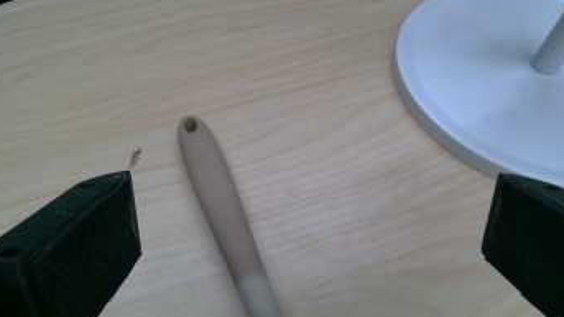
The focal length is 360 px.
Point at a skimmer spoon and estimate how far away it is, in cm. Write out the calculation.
Pixel: (237, 253)
Endpoints: (223, 257), (255, 244)
Apparent span = √((255 - 223)² + (257 - 244)²) = 35 px
Physical span ≈ 1.8 cm
Distance = focal length · physical span / apparent span = 360 · 1.8 / 35 = 18.5 cm
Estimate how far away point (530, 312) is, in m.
0.17
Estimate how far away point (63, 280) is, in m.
0.06
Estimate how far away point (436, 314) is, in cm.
17.5
